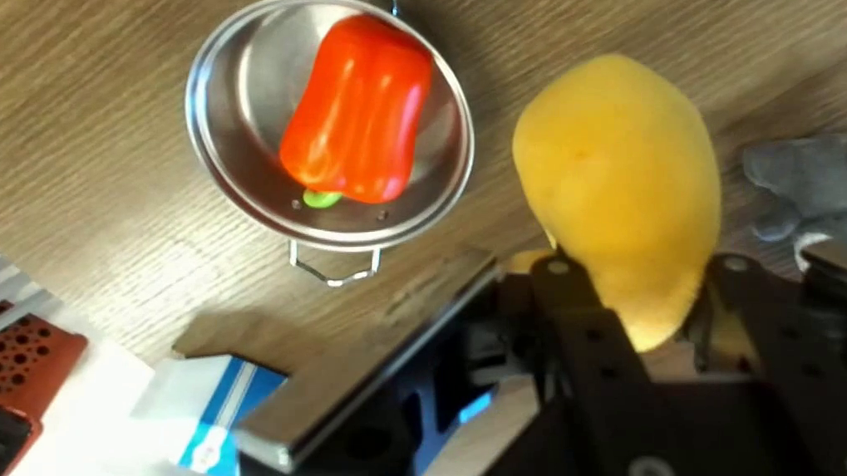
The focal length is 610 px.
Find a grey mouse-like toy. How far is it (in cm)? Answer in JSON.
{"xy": [831, 185], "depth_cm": 21.4}
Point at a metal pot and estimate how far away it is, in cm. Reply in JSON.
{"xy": [332, 241], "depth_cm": 23.7}
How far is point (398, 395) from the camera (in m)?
0.092
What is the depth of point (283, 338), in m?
0.306
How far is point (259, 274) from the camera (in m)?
0.284
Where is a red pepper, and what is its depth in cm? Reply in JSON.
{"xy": [361, 110], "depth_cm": 19.9}
